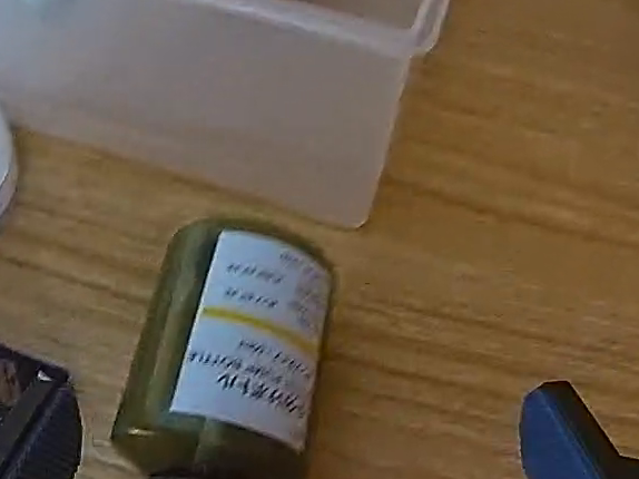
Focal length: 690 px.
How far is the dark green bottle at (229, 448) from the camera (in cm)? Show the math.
Actual size ≈ 4.0 cm
Edge pixels: (112, 431), (307, 460)
Size in the image = sqrt((307 - 112)^2 + (460 - 431)^2) = 197 px
Distance = focal length * actual size / size in the image = 690 * 4.0 / 197 = 14.0 cm
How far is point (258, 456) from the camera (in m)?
0.13
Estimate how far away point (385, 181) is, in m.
0.21
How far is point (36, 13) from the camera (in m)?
0.17
